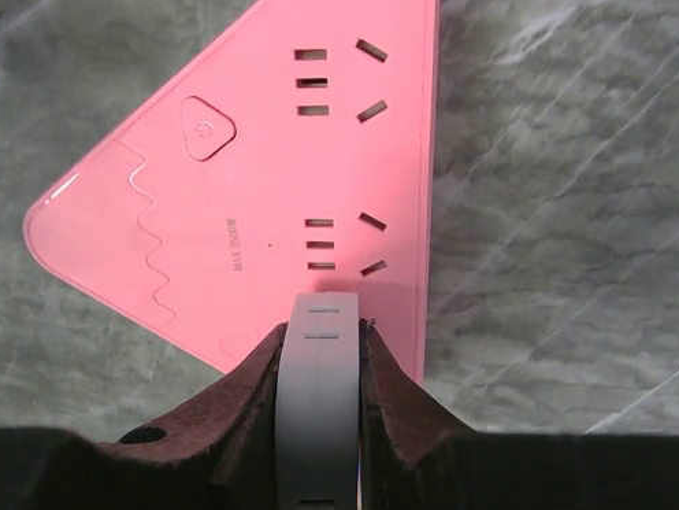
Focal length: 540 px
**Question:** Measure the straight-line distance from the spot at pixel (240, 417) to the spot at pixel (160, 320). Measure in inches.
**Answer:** I'd say 3.3 inches.

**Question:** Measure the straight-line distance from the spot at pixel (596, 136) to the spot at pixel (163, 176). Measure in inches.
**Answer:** I'd say 4.6 inches.

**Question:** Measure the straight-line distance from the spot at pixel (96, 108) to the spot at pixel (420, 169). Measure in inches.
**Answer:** I'd say 4.8 inches.

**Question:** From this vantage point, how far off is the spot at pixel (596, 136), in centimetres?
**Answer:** It's about 14.9 centimetres away.

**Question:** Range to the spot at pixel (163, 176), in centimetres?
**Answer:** Depth: 14.0 centimetres.

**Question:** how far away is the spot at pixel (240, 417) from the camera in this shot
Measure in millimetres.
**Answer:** About 83 millimetres from the camera.

